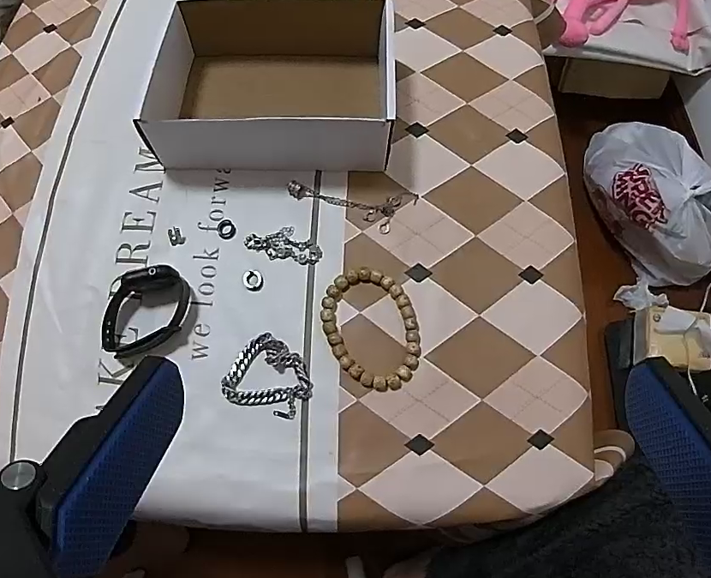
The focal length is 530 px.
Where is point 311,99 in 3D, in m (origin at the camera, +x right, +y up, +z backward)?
(-0.038, 0.154, -0.416)

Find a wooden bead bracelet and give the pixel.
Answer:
(371,329)

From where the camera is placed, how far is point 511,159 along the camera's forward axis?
405 mm

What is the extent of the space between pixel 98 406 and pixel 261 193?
203 millimetres

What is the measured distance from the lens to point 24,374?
34.9 centimetres

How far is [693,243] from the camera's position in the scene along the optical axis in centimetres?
72.1

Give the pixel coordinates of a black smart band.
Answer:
[149,308]

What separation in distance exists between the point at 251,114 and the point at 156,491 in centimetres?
30.0

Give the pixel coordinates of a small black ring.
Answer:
[226, 231]

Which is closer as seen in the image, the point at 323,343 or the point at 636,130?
the point at 323,343

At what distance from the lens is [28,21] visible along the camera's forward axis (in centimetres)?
44.6

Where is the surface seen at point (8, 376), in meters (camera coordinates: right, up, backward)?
(-0.273, -0.079, -0.348)

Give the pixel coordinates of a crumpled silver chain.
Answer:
[283,244]

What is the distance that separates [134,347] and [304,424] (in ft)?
0.42

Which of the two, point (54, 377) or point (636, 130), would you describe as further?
point (636, 130)

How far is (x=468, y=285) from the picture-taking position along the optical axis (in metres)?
0.38

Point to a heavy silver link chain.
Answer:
(269, 376)

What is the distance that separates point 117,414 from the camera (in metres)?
0.09

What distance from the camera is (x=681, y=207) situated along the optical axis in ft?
2.26

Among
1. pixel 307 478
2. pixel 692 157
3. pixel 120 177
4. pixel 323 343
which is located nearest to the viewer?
pixel 307 478

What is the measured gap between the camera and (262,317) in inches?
14.46

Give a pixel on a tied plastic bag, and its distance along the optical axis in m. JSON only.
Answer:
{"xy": [654, 202], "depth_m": 0.689}
